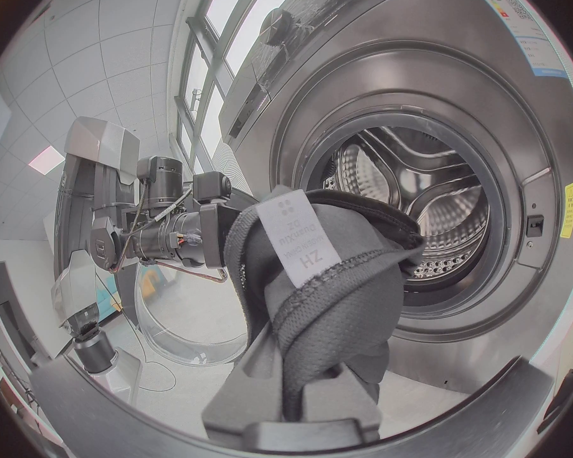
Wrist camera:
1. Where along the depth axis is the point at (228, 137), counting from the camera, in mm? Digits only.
357
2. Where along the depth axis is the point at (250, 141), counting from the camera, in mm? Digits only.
313
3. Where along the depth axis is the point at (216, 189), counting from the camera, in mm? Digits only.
158
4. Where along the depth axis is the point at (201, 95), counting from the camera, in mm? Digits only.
1562
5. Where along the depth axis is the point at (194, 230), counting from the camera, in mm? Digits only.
147
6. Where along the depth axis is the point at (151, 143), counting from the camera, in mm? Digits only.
2813
